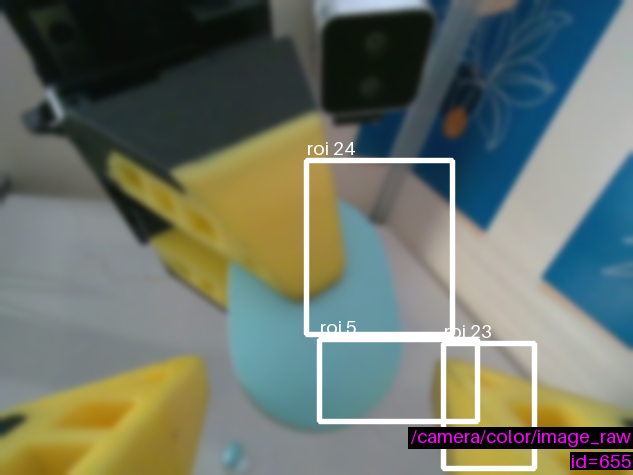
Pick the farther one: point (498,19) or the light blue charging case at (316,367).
point (498,19)
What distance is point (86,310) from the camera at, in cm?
44.4
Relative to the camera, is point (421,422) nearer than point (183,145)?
no
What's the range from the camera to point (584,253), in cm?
53.0
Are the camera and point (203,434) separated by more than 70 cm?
no
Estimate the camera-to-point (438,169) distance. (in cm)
78.9
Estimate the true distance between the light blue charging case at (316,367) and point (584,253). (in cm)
57.8
